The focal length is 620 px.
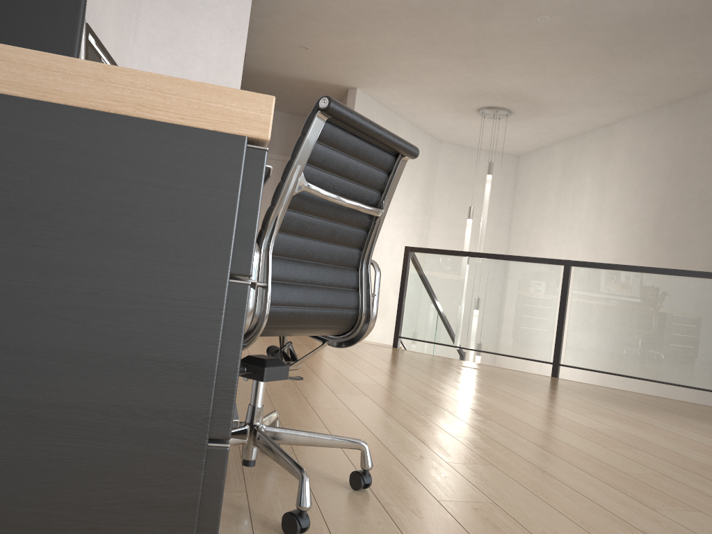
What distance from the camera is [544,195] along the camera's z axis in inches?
319

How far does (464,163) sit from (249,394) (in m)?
6.53

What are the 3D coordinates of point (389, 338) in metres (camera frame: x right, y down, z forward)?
(0.43, 0.92, 7.94)

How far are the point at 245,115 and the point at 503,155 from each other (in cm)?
875

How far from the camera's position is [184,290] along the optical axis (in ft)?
1.81

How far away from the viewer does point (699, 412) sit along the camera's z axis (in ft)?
13.8

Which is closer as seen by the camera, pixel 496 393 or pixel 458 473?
pixel 458 473

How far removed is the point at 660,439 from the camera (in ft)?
10.1

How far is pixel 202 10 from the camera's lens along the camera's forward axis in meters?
3.47

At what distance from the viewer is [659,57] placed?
4.99 metres

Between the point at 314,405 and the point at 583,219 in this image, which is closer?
the point at 314,405

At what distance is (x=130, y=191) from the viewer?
1.78 ft

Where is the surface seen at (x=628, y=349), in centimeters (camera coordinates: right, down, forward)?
(219, 66, 495)

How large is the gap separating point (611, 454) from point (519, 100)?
15.4ft

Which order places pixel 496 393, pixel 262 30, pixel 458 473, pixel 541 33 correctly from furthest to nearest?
1. pixel 262 30
2. pixel 541 33
3. pixel 496 393
4. pixel 458 473

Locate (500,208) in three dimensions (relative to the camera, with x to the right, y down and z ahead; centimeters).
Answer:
(208, -84, 889)

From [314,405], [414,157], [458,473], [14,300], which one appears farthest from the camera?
[314,405]

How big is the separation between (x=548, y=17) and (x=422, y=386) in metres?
2.86

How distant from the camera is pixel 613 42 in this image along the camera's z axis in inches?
189

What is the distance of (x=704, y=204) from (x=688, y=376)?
5.40 ft

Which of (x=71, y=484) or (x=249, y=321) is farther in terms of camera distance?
(x=249, y=321)

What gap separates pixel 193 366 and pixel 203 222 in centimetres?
13

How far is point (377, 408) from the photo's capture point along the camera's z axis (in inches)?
117
